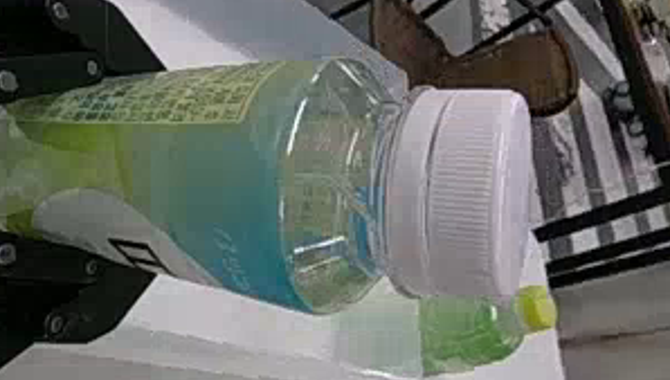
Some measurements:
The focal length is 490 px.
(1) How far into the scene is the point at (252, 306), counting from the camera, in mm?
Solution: 352mm
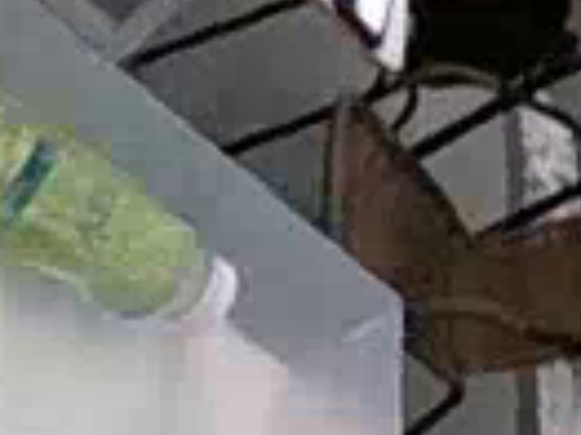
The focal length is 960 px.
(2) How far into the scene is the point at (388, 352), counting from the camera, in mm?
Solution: 482mm
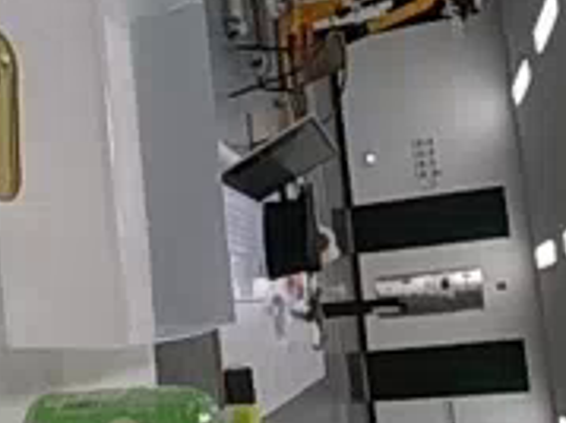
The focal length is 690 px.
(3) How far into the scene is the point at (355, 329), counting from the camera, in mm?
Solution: 8137mm
